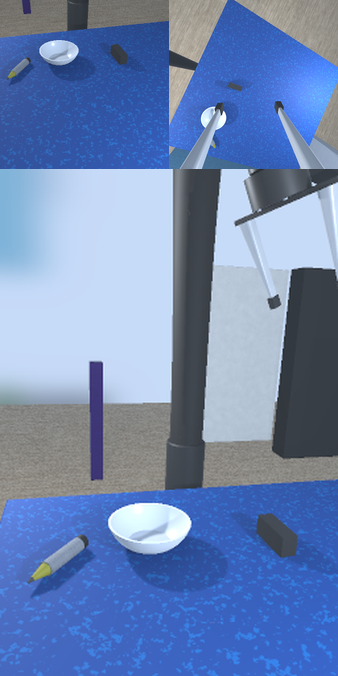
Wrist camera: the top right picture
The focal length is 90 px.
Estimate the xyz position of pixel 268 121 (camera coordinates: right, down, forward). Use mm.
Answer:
(84, 210, 525)

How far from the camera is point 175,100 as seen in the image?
1.090m

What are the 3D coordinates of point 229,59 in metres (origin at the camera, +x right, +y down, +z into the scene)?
(-0.120, -0.123, 0.448)

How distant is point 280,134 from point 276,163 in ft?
0.585

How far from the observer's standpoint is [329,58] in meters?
1.623

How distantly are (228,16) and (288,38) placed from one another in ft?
1.079

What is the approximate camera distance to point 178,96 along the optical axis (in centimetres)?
109.5

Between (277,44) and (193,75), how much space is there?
450mm

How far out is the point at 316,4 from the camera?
148.5 cm

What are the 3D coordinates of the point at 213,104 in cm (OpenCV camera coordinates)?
(-19.9, 10.1, 44.4)

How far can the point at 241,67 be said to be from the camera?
46.5 cm

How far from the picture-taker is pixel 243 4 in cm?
121.5

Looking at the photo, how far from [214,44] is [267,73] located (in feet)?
0.989

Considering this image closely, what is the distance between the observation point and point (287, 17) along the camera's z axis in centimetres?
138.1

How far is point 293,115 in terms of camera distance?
0.563 metres

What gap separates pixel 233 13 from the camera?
0.437 m

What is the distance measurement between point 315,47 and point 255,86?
61.36 inches
